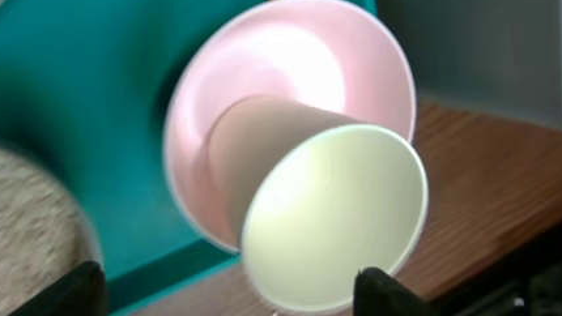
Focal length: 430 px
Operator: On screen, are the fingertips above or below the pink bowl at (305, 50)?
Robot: below
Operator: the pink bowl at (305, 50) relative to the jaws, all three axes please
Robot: right by 34 mm, then up by 20 mm, then forward by 125 mm
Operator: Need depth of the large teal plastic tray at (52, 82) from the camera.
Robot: 193 mm
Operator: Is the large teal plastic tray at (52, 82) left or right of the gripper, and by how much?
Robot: left by 81 mm
